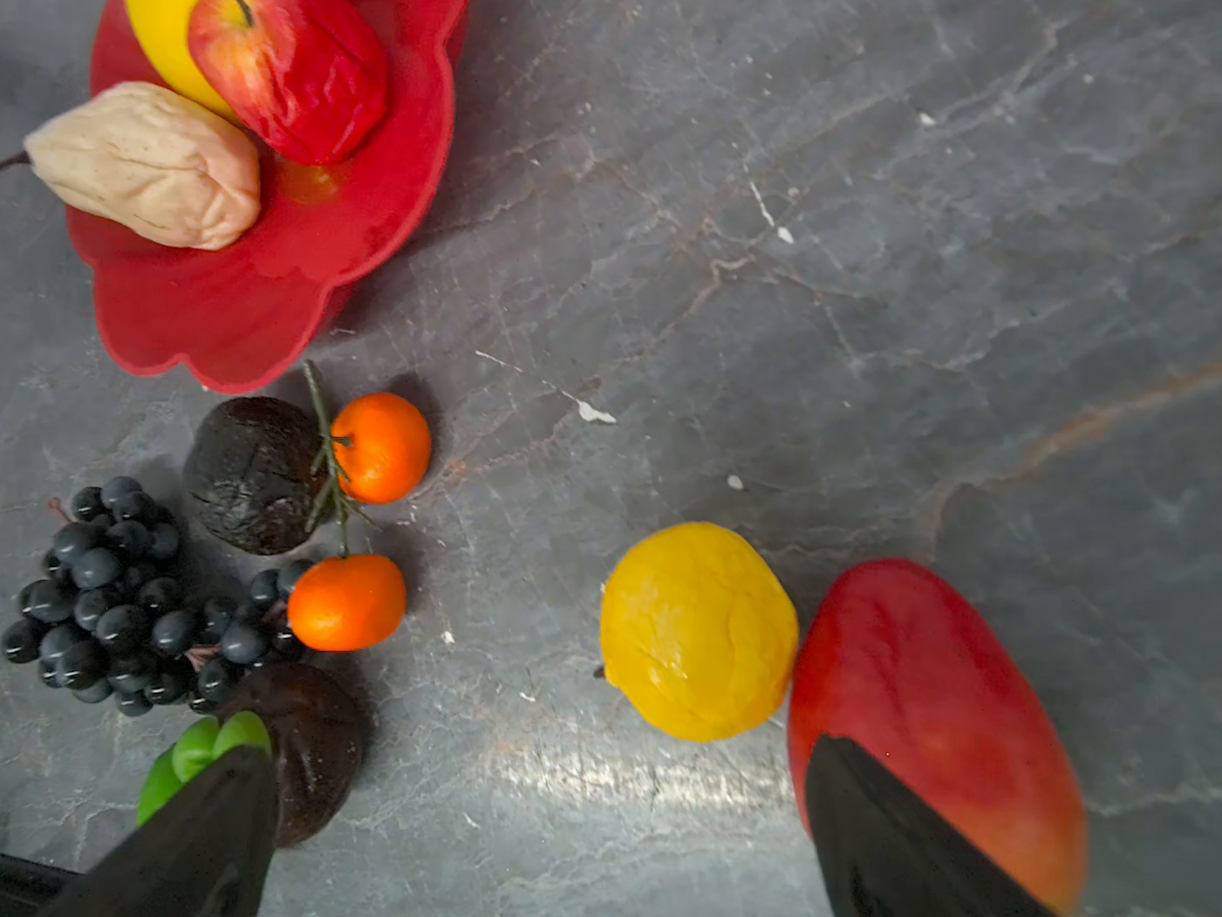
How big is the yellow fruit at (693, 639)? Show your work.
Physical size ≈ 5.1 cm
Endpoints: (630, 700), (769, 568)
Apparent size = √((769 - 630)² + (700 - 568)²) = 192 px
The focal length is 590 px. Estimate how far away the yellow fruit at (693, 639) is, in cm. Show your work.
Distance from the camera = focal length × physical size / apparent size = 590 × 5.1 / 192 = 15.7 cm
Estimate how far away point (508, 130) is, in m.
0.245
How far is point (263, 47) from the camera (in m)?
0.222
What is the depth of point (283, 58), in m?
0.225
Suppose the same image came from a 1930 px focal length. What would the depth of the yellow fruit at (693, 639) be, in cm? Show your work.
Distance from the camera = focal length × physical size / apparent size = 1930 × 5.1 / 192 = 51.3 cm
